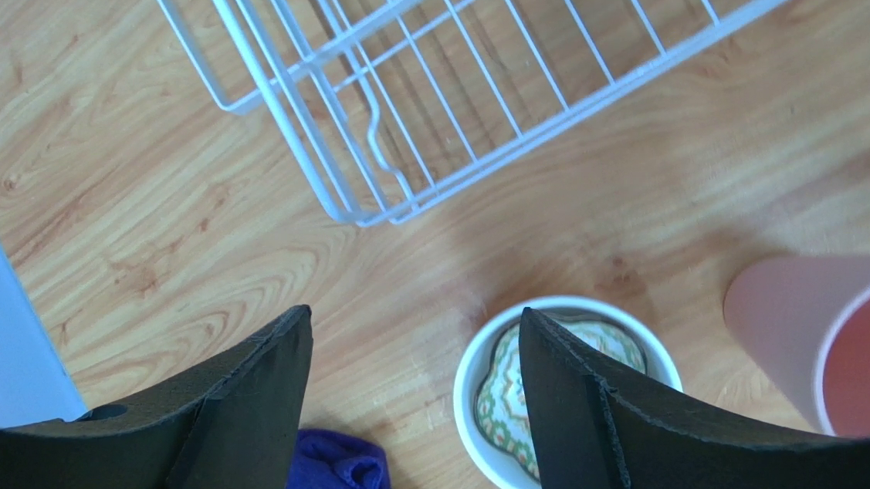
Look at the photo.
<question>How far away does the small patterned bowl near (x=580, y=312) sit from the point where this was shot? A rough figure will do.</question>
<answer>The distance between the lens and the small patterned bowl near (x=580, y=312) is 26 cm.</answer>
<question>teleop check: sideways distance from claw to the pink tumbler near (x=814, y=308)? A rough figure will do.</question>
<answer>The arm's lateral step to align the jaws with the pink tumbler near (x=814, y=308) is 15 cm right.</answer>
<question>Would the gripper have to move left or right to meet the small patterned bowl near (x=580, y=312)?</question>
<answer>In this image, the small patterned bowl near (x=580, y=312) sits on the gripper's right.</answer>
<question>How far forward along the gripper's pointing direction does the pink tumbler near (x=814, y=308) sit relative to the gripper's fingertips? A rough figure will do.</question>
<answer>Projected onto the approach axis, the distance from the fingertips to the pink tumbler near (x=814, y=308) comes to 2 cm.</answer>
